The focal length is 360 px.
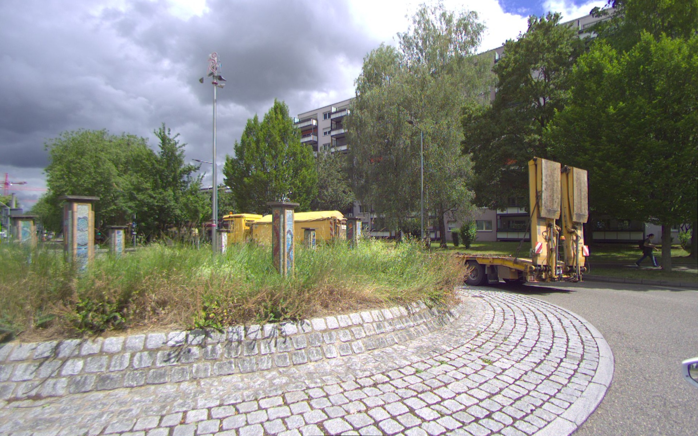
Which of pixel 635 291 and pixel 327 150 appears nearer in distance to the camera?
pixel 635 291

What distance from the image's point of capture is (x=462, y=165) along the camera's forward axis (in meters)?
29.9

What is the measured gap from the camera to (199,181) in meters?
49.1

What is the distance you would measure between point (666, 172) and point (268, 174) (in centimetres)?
1926

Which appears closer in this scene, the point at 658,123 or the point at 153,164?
the point at 658,123

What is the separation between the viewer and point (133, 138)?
67264 millimetres

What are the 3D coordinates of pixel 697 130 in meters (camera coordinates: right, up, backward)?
(11.04, 2.76, -11.41)

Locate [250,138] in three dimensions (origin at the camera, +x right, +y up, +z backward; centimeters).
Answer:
(-667, 523, -2364)

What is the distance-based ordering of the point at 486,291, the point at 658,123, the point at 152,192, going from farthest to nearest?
1. the point at 152,192
2. the point at 658,123
3. the point at 486,291

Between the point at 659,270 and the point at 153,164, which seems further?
the point at 153,164

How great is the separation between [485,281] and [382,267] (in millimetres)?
5725

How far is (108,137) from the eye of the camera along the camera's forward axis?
69.4 metres

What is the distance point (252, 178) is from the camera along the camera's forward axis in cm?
2301

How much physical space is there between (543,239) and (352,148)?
2242cm

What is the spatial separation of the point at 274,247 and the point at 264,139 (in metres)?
18.9

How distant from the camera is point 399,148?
90.5 feet

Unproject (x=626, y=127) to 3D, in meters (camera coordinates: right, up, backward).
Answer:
(9.20, 2.99, -11.97)

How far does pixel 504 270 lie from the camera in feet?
32.9

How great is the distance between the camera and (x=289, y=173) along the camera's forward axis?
87.1 feet

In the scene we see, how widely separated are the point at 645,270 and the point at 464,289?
9681 mm

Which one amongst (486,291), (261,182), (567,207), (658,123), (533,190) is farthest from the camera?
(261,182)

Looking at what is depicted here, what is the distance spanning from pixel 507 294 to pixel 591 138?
842 centimetres

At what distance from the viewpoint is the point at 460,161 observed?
29.7m
